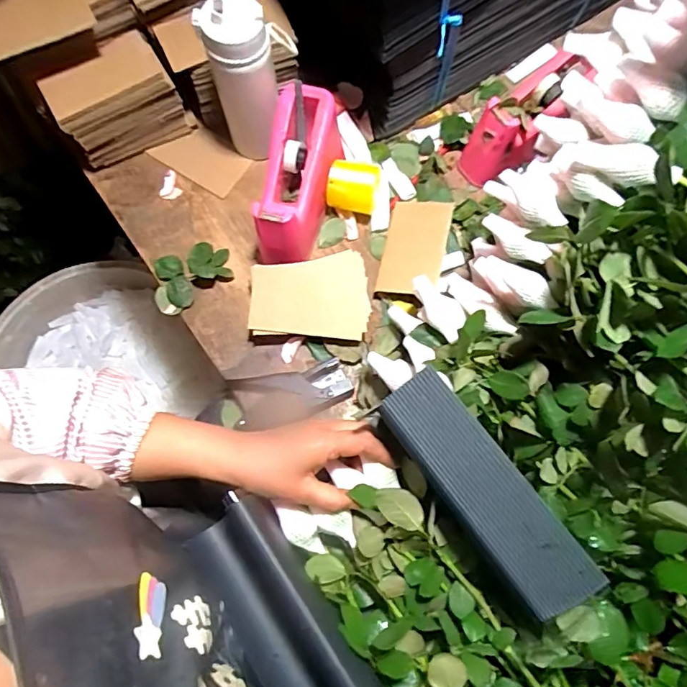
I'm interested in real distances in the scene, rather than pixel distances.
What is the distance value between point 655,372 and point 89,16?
2.508 feet

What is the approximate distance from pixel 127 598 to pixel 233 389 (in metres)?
0.34

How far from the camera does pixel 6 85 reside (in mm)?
1140

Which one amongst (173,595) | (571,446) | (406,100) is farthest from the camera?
(406,100)

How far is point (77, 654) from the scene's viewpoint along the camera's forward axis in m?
0.23

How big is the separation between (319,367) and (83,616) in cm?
37.9

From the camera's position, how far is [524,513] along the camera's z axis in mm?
364

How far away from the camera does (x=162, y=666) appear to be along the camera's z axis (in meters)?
0.28

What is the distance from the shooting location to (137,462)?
1.402 ft

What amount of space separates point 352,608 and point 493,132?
56.3cm

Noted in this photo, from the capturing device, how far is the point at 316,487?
1.396 ft

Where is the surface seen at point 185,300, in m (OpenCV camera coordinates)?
(-0.205, -0.054, 0.637)

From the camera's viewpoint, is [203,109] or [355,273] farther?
[203,109]

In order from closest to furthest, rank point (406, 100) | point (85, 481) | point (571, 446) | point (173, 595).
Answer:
point (173, 595), point (85, 481), point (571, 446), point (406, 100)

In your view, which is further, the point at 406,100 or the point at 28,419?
the point at 406,100

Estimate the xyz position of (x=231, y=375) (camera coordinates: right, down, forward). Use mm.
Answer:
(-140, 42, 609)

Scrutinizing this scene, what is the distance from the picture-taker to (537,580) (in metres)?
0.35

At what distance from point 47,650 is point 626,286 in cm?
47.7

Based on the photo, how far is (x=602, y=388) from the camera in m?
0.43

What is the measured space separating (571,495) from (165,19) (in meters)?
0.77

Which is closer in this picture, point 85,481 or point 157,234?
point 85,481

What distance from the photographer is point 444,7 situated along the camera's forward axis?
1.808 ft

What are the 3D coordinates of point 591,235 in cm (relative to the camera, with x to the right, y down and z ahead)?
(21.5, -9.2, 41.3)
